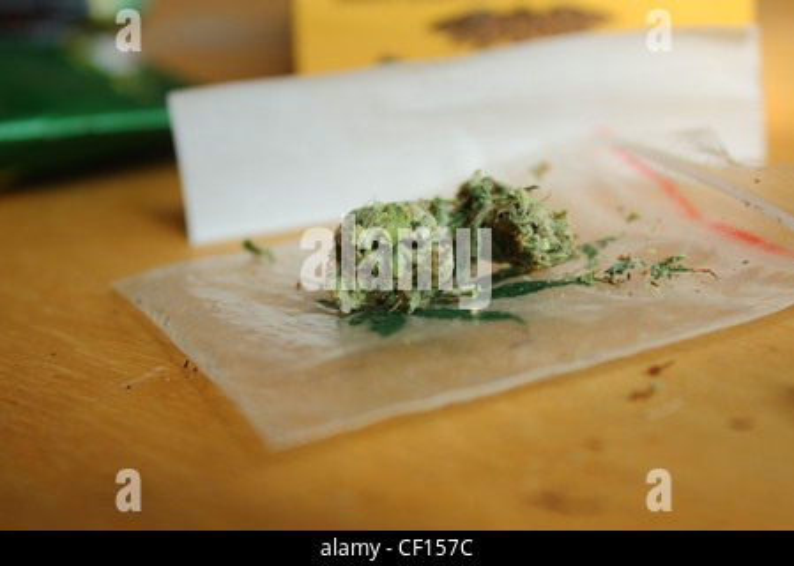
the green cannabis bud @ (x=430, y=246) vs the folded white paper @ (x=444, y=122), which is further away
The folded white paper.
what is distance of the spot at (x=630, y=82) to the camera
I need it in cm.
15.6 centimeters.
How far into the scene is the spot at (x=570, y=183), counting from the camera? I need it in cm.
13.6 centimeters.
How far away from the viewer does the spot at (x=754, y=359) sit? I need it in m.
0.107 meters.
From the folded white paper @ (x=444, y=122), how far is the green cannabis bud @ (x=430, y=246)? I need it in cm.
4.6 centimeters.
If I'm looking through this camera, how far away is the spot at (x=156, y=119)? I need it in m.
0.179 meters.
